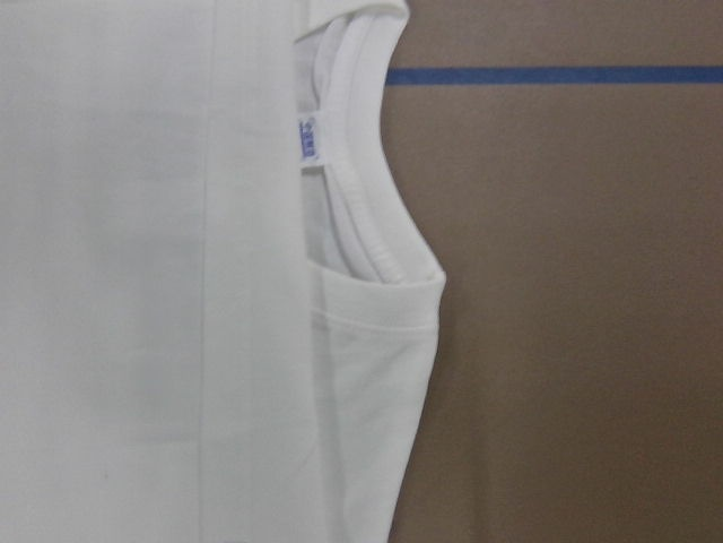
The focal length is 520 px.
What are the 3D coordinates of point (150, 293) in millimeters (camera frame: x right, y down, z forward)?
(-99, 11, 245)

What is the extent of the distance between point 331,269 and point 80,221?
0.122 m

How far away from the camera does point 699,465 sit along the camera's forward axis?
24.1cm

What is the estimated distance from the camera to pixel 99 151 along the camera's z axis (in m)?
0.257

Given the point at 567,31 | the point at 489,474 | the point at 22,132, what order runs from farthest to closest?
the point at 567,31
the point at 22,132
the point at 489,474

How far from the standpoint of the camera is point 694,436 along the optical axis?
0.799 feet

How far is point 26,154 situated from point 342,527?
9.15 inches

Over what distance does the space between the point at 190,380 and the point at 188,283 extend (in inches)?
1.77

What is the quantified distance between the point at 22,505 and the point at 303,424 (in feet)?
0.413

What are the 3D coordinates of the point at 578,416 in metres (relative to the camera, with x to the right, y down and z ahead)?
(0.101, 0.068, 0.243)

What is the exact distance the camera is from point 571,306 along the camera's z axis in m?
0.253

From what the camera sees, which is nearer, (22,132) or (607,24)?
(22,132)

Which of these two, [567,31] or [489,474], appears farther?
[567,31]

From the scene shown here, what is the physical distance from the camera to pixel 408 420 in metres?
0.239

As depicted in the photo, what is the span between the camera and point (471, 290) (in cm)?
25.3

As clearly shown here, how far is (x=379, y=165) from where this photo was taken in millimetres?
260

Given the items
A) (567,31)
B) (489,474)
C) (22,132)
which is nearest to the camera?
(489,474)

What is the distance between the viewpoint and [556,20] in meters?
0.281

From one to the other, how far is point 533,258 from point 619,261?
43mm

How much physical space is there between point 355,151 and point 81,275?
0.470 ft

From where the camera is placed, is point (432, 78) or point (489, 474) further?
point (432, 78)

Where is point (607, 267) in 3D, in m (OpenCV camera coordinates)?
(0.120, -0.001, 0.257)

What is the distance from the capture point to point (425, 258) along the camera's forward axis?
25.2 cm
